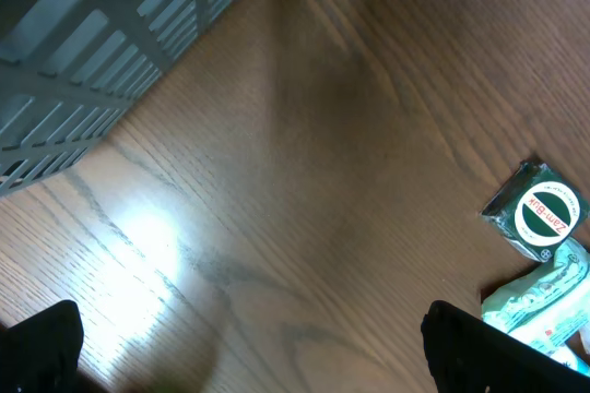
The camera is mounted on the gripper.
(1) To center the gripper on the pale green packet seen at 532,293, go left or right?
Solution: Right.
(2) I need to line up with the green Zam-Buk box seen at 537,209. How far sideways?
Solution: Right: 0.243 m.
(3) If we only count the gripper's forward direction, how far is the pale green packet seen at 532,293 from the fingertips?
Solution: ~0.167 m.
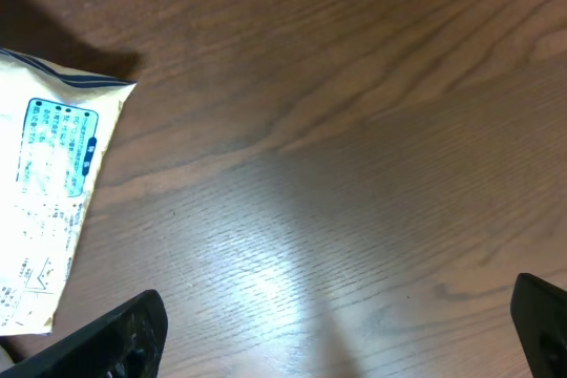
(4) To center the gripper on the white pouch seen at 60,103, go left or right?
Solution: Left.
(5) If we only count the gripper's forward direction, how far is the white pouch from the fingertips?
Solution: ~0.125 m.
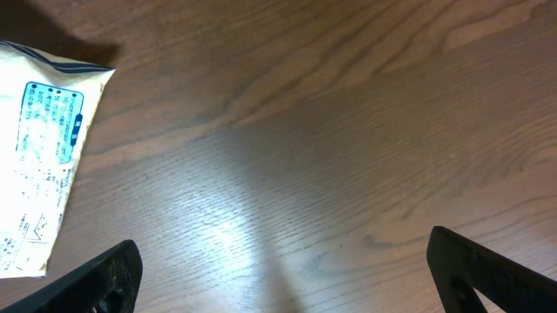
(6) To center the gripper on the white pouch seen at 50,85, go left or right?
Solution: Left.
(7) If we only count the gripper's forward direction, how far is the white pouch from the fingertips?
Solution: ~0.125 m.
